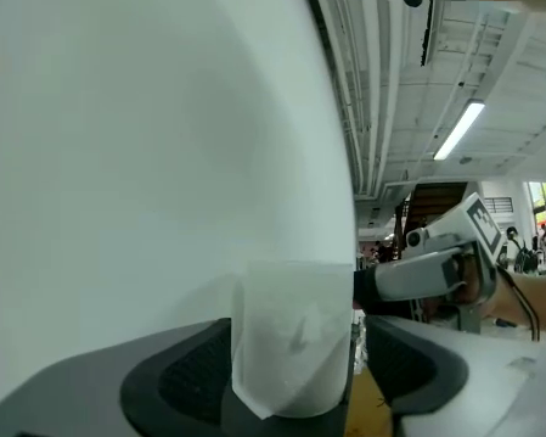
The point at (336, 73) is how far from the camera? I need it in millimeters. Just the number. 1271
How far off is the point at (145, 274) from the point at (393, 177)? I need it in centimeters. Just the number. 389.1
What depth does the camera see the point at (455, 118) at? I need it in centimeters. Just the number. 146.5
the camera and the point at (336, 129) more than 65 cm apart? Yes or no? Yes.
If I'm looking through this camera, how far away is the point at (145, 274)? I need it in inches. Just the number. 3.8
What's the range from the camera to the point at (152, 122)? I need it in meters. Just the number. 0.105
